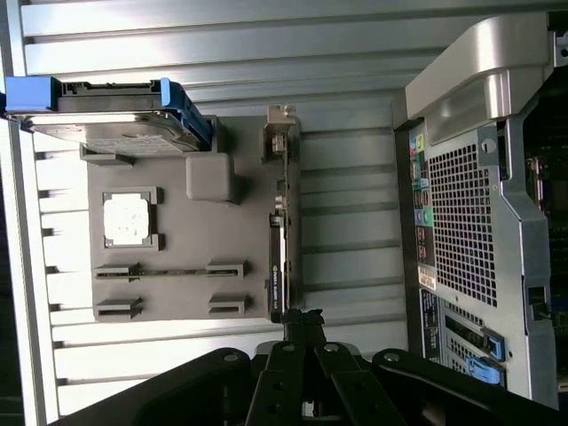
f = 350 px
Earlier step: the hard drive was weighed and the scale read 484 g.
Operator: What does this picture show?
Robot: A black gripper points toward a grey fixture board holding computer parts on a ridged metal surface, with an open computer case to the right.
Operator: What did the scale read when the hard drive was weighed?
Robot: 484 g
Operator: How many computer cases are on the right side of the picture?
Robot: One
Operator: Pick the farther one: the spot at column 276, row 256 or the surface at column 344, row 311.
Robot: The surface at column 344, row 311 is the more distant one.
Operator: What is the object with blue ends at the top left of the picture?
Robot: It is a hard drive held in a blue and black caddy.
Operator: How far back from the lens is the silver metal bracket at column 280, row 140?
Robot: The camera is 28.2cm from the silver metal bracket at column 280, row 140.
Operator: For my depth test, please say which of the surface at column 90, row 116 and the surface at column 253, row 338 is the farther object.
Robot: The surface at column 253, row 338 is more distant.
